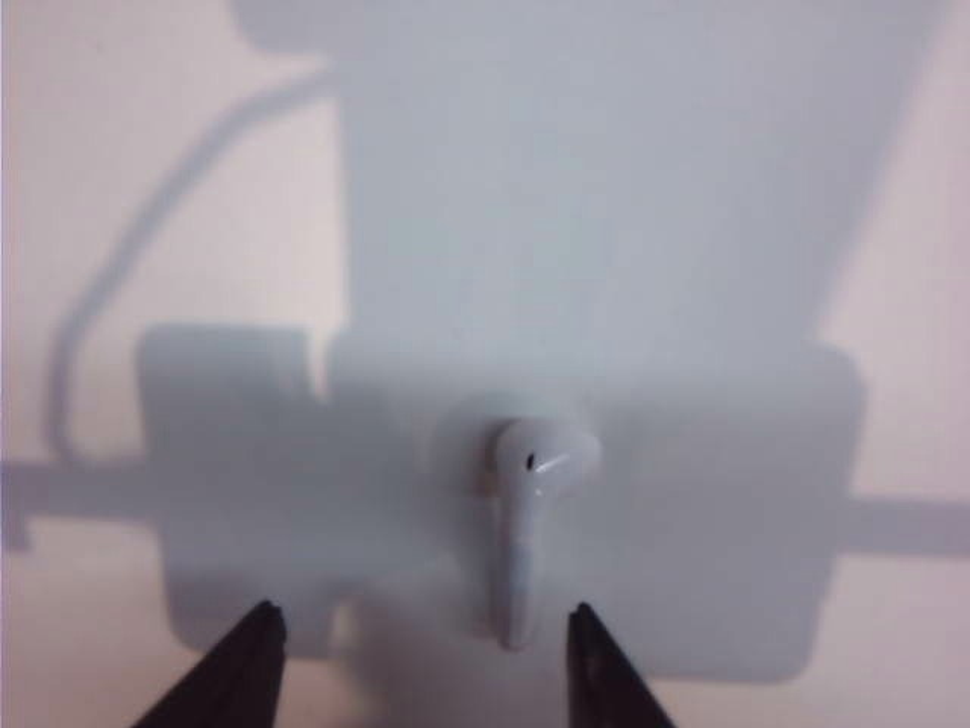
How much reach is still needed along the approach axis to get level with the wireless earphone near [523, 517]? Round it. Answer: 1 inch.
